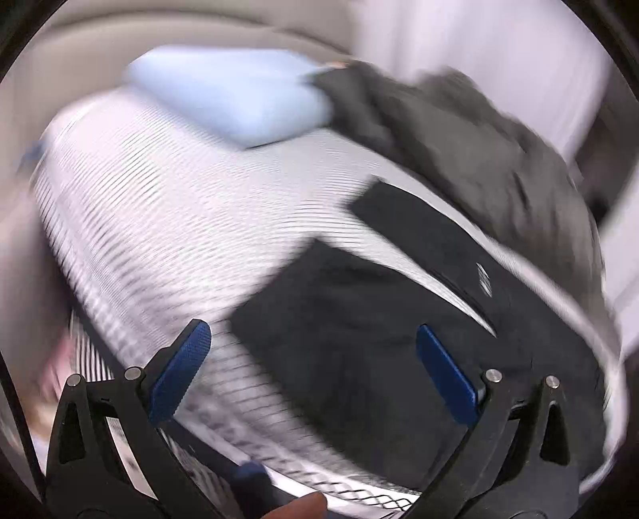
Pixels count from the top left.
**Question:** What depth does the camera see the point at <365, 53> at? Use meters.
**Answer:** 1.442 m

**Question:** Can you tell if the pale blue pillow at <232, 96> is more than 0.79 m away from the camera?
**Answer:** no

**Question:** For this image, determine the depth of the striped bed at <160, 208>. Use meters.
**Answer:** 0.239 m

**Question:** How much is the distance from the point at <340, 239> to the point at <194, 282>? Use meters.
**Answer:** 0.188 m

